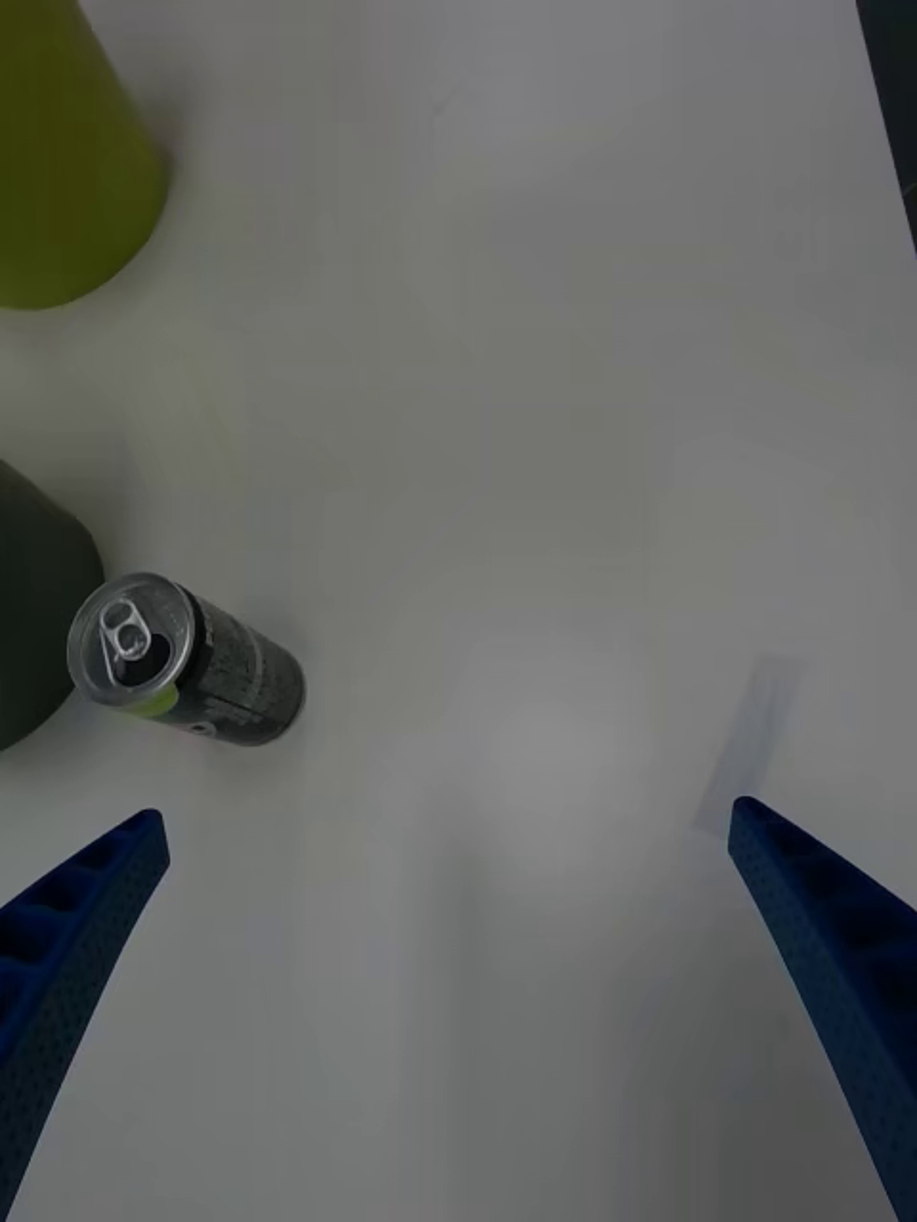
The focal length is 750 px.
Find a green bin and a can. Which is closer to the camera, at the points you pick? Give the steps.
Green bin: pixel (67, 163), depth ≈ 41.3 cm
Can: pixel (186, 665), depth ≈ 27.0 cm
Depths: 27.0 < 41.3
Answer: can
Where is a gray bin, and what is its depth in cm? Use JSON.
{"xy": [37, 611], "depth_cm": 35.3}
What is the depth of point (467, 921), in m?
0.320
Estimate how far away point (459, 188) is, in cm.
43.7
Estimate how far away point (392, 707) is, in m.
0.354
